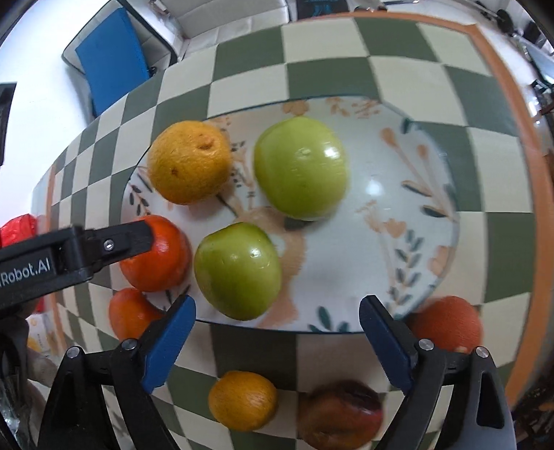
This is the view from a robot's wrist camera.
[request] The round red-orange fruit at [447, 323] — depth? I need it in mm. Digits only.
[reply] 90
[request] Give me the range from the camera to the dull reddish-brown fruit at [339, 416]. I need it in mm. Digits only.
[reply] 96
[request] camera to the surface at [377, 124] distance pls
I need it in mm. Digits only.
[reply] 128
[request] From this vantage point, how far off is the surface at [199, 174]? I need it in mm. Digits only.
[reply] 125
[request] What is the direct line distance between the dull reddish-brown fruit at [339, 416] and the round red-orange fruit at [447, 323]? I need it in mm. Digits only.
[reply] 85
